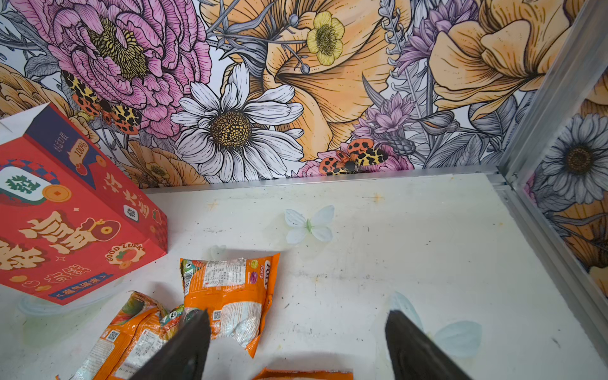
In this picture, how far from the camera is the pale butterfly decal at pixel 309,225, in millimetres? Maybe 417mm.
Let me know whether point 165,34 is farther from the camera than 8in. Yes
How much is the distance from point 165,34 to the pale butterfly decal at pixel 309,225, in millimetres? Looks like 402mm.
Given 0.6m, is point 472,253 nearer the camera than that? Yes
